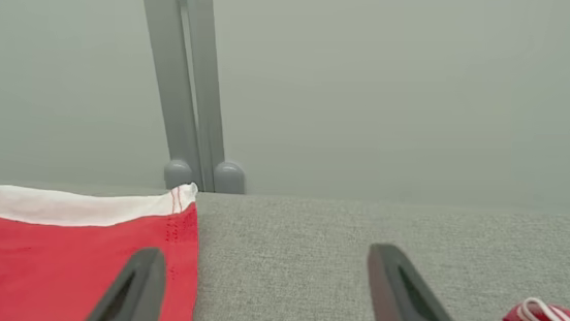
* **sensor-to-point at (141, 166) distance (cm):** 68
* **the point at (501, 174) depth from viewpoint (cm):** 61
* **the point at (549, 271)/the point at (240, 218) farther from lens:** point at (240, 218)
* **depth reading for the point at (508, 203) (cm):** 62
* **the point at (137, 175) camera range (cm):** 69
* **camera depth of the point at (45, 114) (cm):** 67
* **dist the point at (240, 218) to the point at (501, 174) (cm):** 40
